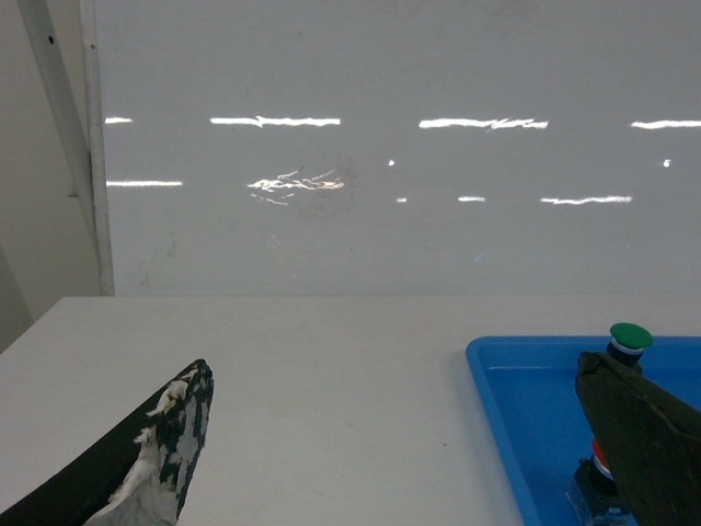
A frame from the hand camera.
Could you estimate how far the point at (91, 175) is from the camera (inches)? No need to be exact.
25 inches
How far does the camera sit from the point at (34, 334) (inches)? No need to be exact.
22 inches
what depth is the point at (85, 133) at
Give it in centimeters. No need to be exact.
62 centimeters
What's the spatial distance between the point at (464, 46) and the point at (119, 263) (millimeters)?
577 millimeters
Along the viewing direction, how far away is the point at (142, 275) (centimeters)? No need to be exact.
65 centimeters
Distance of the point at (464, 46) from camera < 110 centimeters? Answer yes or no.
yes
